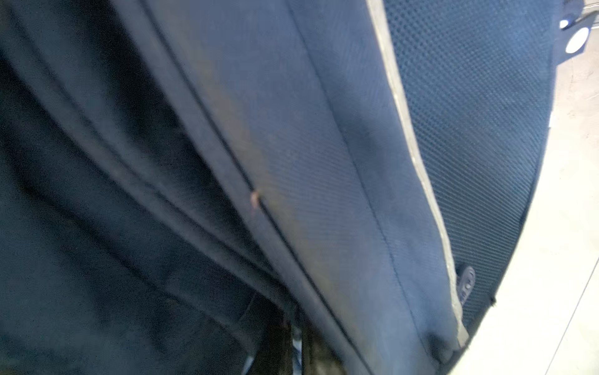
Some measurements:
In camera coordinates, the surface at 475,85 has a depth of 0.083 meters.
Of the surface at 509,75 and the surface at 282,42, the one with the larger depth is the surface at 509,75.
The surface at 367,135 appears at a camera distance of 0.067 meters.
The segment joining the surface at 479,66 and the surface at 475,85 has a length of 0.007 meters.
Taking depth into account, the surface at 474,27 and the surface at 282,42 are 0.072 meters apart.
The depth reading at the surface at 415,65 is 0.069 meters.
